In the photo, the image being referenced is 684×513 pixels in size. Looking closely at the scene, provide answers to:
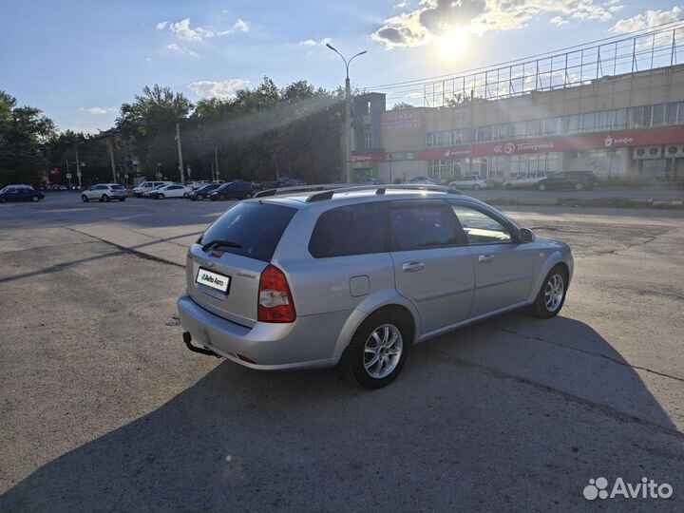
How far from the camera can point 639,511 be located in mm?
2428

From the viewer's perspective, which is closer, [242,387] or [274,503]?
[274,503]

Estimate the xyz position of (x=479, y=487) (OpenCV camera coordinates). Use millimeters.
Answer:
(766, 1291, 2613)

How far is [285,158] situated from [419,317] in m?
61.0

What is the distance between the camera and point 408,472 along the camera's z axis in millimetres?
2762

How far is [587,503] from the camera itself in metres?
2.50

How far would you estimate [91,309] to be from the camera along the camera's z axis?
6398mm

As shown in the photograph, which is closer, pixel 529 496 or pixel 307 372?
pixel 529 496

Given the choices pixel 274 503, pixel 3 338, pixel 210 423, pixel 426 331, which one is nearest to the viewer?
pixel 274 503

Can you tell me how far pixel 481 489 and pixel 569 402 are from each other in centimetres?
133

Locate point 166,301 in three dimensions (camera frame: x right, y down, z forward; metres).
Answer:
(-2.50, 0.64, 6.69)

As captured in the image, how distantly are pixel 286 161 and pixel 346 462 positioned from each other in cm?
6266

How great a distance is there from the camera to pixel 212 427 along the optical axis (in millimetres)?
3322

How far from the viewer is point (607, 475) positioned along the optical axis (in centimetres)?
270

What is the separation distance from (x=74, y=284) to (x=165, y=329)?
3553mm

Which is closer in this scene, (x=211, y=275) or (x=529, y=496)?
(x=529, y=496)

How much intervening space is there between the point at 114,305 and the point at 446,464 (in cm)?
537

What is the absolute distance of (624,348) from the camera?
452 cm

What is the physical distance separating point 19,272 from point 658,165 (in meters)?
50.2

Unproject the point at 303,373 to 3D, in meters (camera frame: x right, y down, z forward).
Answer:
(-0.34, 1.04, 4.14)

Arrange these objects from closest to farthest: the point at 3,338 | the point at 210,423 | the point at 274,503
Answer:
1. the point at 274,503
2. the point at 210,423
3. the point at 3,338

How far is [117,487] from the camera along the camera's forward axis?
106 inches

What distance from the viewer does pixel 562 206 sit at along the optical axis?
74.8 ft
